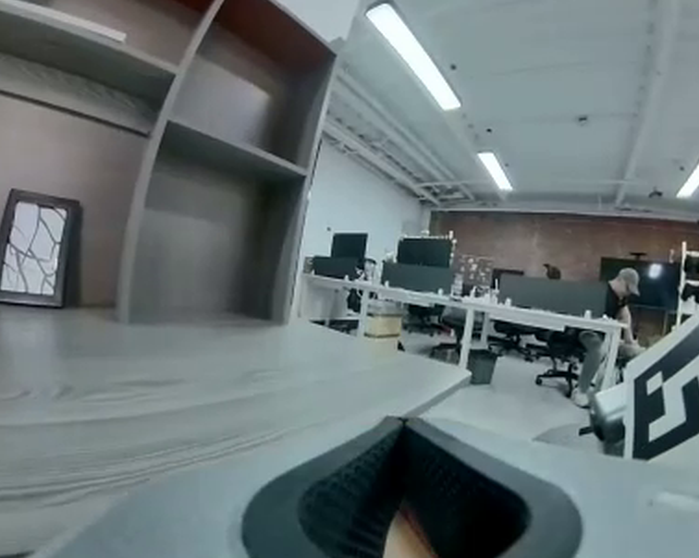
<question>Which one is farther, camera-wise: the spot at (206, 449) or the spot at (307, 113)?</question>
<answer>The spot at (307, 113).</answer>
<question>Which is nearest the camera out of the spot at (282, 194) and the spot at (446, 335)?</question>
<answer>The spot at (282, 194).</answer>
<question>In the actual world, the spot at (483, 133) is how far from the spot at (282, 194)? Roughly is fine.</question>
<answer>362 centimeters.</answer>
